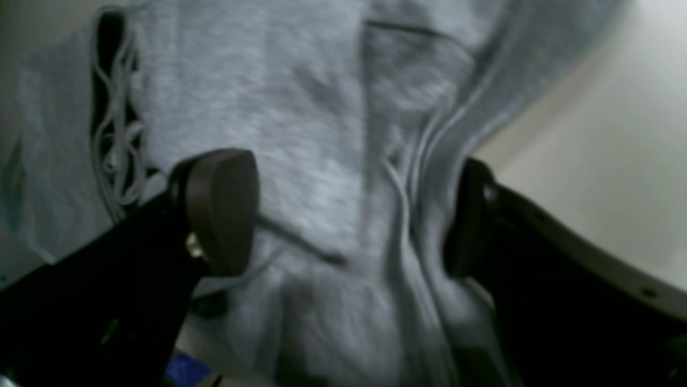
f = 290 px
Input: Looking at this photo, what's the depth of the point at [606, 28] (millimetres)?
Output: 81
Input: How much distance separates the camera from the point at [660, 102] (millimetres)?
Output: 77
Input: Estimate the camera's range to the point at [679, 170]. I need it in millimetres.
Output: 77
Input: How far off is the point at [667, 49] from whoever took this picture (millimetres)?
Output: 74
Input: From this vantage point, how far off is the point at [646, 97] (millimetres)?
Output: 78
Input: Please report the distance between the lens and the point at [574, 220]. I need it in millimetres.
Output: 92
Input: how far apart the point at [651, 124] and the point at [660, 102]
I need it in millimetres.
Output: 6
